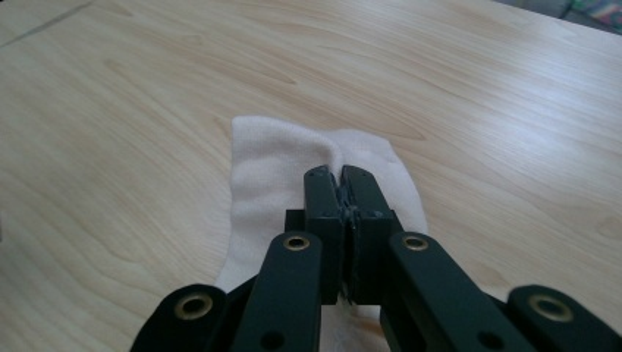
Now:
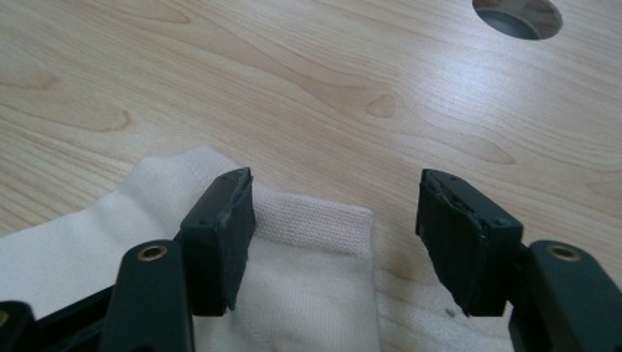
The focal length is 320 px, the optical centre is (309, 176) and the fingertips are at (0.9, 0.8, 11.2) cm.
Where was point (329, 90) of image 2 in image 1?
[559, 209]
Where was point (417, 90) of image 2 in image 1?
out of view
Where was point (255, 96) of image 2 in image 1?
[496, 210]
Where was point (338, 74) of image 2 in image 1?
[561, 194]
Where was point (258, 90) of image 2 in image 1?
[499, 205]
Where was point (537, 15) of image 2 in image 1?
out of view
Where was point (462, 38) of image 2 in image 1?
out of view
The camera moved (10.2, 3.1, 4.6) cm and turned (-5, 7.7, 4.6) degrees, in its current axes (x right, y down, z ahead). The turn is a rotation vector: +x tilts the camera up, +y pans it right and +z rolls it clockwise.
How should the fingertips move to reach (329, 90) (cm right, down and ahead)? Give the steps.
Same point in image 1: (559, 209)
Lens distortion: small
Corrected for the turn = (559, 209) rotated by (5, -7.7, -4.6) degrees = (496, 163)
Shift in x = 496 - 329 = 167 px
Pixels from centre = 496 - 309 = 187 px
Depth = (focal length * move right - pixels from centre * move ahead) / shift = (320 * 10.2 - 187 * 4.6) / 167 = (3264 - 860.2) / 167 = 2403.8 / 167 = 14.4 cm
Right of the camera = (x - centre x) * depth / focal length = (329 - 309) * 14.4 / 320 = 0.9 cm
Down from the camera = (y - centre y) * depth / focal length = (90 - 176) * 14.4 / 320 = -3.9 cm
Offset = (right, down, depth) - fingertips = (0.9, -3.9, 14.4) - (0.9, 0.8, 11.2) = (0.0, -4.7, 3.2) cm
Between the fingers? no
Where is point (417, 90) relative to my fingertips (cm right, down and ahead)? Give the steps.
Same point in image 1: out of view, so can't triangulate
Depth ~ 14.4 cm
Right of the camera = (x - centre x) * depth / focal length = (417 - 309) * 14.4 / 320 = 4.9 cm
Down from the camera = (y - centre y) * depth / focal length = (90 - 176) * 14.4 / 320 = -3.9 cm
Offset = (right, down, depth) - fingertips = (4.9, -3.9, 14.4) - (0.9, 0.8, 11.2) = (4.0, -4.7, 3.2) cm
Between the fingers? no
